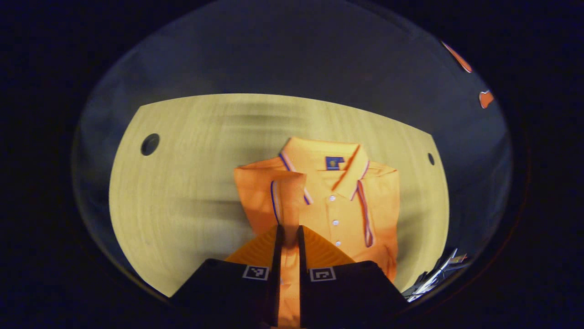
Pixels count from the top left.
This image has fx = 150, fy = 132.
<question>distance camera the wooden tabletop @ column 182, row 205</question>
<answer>That's 0.192 m.</answer>
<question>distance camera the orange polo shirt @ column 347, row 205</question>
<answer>That's 0.239 m.</answer>
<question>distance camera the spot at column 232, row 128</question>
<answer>That's 0.266 m.</answer>
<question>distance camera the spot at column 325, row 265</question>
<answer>That's 0.075 m.</answer>
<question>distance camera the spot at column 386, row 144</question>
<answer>That's 0.317 m.</answer>
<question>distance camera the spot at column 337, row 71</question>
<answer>That's 0.222 m.</answer>
